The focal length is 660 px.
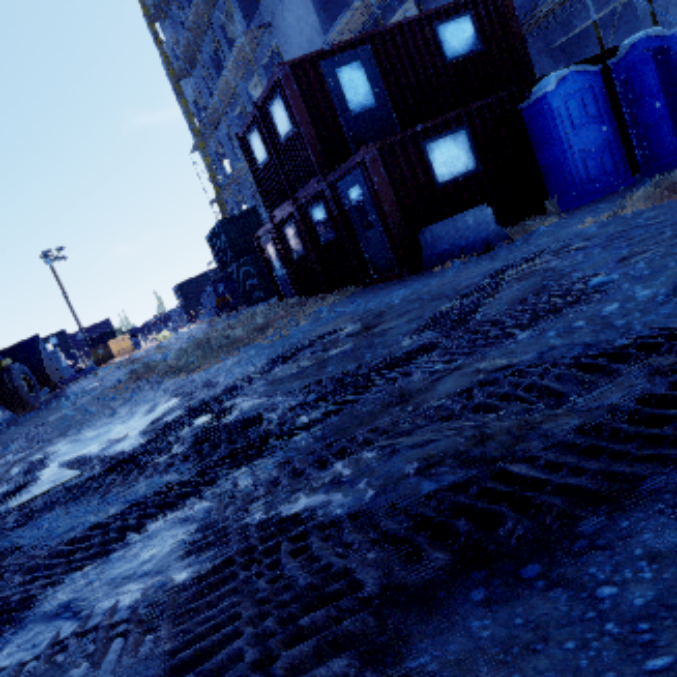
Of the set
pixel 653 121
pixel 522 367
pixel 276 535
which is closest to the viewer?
pixel 276 535

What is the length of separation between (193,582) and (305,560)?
0.56 metres

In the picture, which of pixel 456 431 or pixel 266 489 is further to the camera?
pixel 266 489

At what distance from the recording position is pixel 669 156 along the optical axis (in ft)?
42.1

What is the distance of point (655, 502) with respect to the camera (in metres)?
2.22

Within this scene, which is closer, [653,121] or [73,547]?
[73,547]

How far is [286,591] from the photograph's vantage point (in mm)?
2326

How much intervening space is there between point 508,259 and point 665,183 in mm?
2071

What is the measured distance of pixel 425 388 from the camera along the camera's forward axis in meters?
4.73

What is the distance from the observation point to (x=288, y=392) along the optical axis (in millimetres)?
6622

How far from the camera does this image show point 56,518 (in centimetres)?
538

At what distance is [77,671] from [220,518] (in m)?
1.26

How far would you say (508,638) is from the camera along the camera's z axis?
1.91m

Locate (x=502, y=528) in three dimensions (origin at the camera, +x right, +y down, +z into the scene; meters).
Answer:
(0.54, 0.66, 2.25)

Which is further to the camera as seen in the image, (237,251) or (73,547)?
(237,251)

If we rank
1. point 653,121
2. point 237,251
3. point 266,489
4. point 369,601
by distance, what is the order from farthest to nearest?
1. point 237,251
2. point 653,121
3. point 266,489
4. point 369,601

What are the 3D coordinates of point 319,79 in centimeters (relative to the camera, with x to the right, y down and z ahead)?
(-51, -565, 1553)

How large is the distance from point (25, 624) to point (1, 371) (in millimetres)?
23115

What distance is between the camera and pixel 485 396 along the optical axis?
382cm

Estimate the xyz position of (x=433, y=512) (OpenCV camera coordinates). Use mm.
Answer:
(369, 706, 2625)

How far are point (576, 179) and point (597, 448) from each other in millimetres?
11658

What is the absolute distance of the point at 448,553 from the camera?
2.24 m

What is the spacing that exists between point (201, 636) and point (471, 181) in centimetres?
1281
